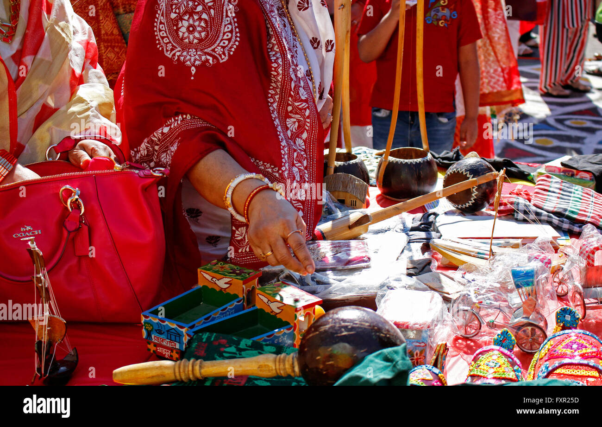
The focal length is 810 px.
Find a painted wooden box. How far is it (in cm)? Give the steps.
Pixel: (252, 328)
Endpoints: (190, 331), (293, 331)
Apparent span = 293 - 190 = 103 px
True span ≈ 12.7 cm
Distance = focal length * true span / apparent span = 810 * 12.7 / 103 = 99.9 cm
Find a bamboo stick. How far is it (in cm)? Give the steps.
Pixel: (385, 213)
Endpoints: (316, 237), (497, 174)
Apparent span = sqrt((497 - 316)^2 + (237 - 174)^2) = 192 px
True span ≈ 31.8 cm
Distance = focal length * true span / apparent span = 810 * 31.8 / 192 = 134.2 cm
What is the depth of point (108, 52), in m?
1.84
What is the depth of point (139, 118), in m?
1.16
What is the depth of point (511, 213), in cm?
142.9
